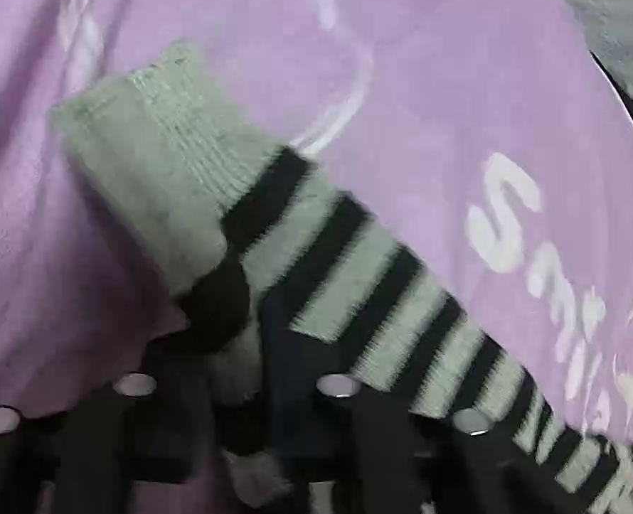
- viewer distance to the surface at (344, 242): 0.135 m
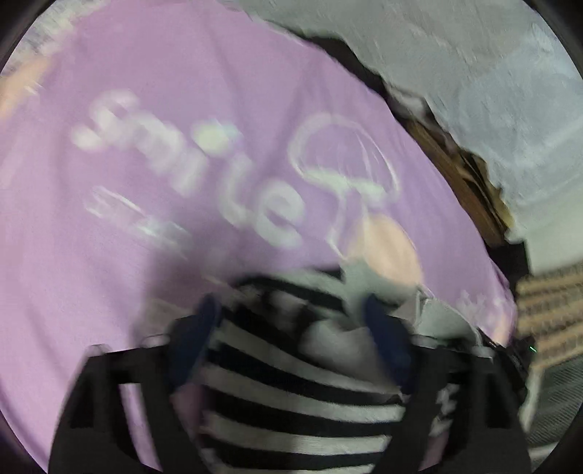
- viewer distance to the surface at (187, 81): 0.166 m
